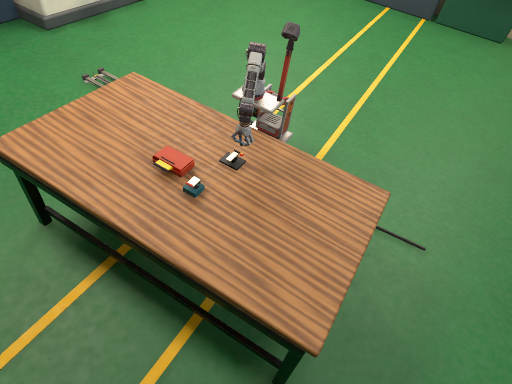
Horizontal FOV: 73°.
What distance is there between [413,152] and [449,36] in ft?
13.655

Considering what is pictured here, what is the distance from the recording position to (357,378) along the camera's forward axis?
218.2 cm

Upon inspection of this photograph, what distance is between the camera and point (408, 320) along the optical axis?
2497 mm

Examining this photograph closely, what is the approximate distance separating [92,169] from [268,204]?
1.047 m

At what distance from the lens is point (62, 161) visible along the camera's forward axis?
2050 mm

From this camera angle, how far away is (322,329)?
1.559m

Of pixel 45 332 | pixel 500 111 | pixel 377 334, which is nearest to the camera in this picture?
pixel 45 332

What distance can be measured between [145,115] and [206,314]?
1.410 metres

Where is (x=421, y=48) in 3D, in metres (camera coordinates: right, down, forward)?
(2.859, -2.479, 6.030)

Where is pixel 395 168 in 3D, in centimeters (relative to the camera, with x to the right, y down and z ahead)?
(146.6, -24.7, 366.8)

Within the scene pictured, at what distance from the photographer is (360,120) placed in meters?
4.213

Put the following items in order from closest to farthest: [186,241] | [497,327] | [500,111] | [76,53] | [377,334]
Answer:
[186,241]
[377,334]
[497,327]
[76,53]
[500,111]

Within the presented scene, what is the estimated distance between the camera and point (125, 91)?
262.3 centimetres

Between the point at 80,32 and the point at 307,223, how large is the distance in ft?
15.048

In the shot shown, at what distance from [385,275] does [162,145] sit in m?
1.939

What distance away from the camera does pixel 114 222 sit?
1805 millimetres

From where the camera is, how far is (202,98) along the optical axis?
13.424 feet

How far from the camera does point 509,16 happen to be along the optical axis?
637.7cm

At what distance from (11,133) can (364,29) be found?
5954 millimetres

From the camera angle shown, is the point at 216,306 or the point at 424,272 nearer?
the point at 216,306

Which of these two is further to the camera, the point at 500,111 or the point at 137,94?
the point at 500,111

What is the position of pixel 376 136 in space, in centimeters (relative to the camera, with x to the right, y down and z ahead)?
(139.0, -64.0, 402.6)

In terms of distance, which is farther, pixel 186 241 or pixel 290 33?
pixel 290 33
